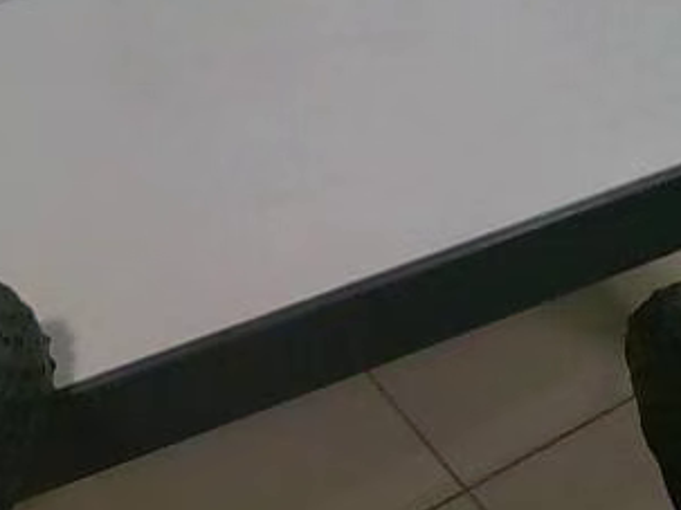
distance camera the surface at (466, 219)
Answer: About 13.1cm.
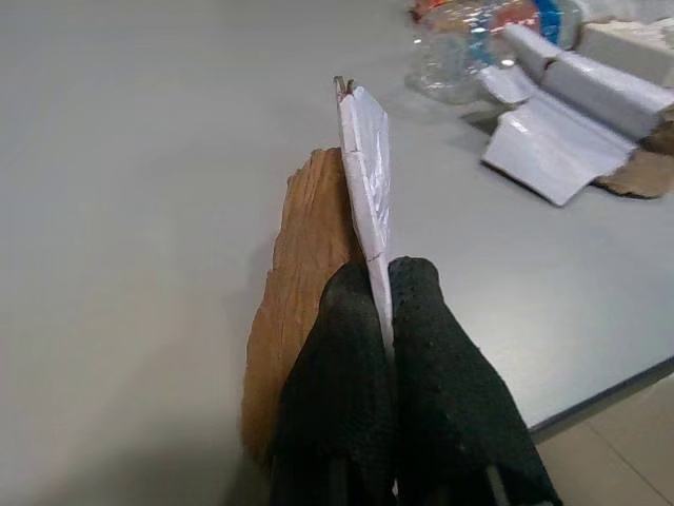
distance camera the surface at (408, 333)
Answer: About 7.0cm.
